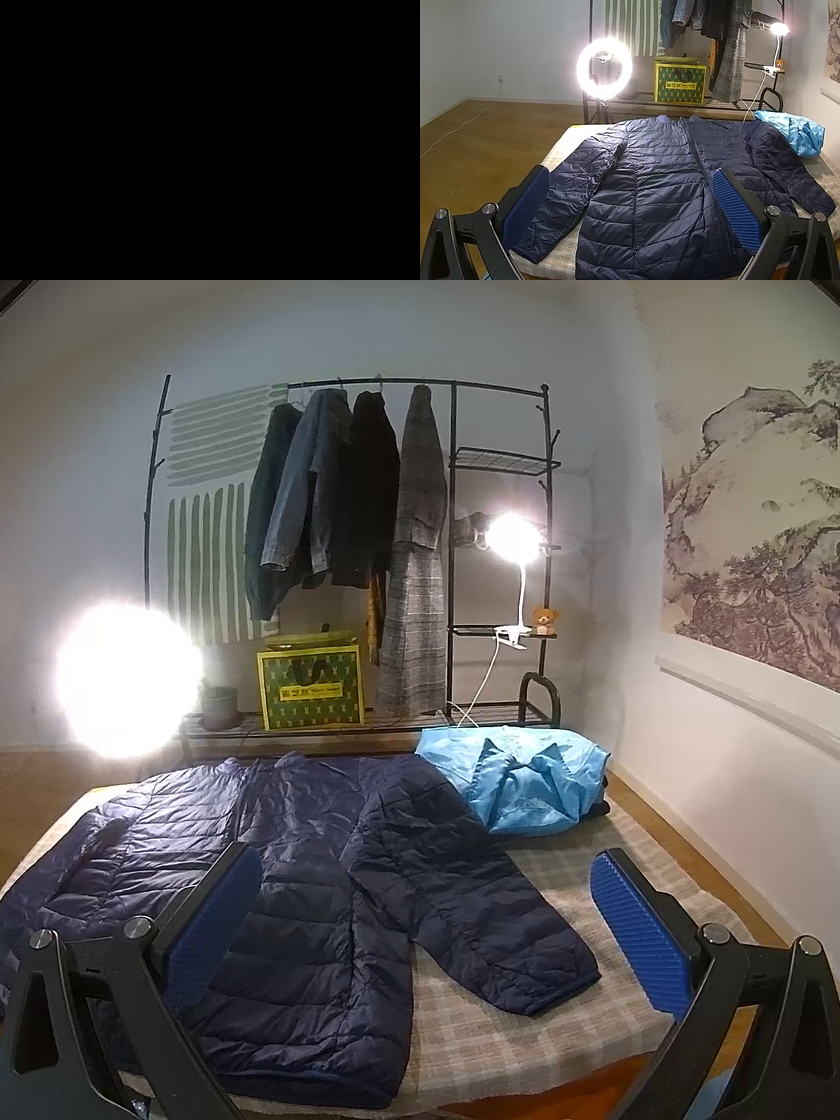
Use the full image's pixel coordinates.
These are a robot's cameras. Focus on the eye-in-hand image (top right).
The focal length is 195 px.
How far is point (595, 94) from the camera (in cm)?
86.7
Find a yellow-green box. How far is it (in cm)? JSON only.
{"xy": [679, 85], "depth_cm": 121.4}
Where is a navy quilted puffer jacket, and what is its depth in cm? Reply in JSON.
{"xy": [660, 190], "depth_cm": 45.4}
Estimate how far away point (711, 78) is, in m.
1.183
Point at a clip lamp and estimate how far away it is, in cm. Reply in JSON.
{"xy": [779, 28], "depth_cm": 80.9}
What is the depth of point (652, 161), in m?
0.565
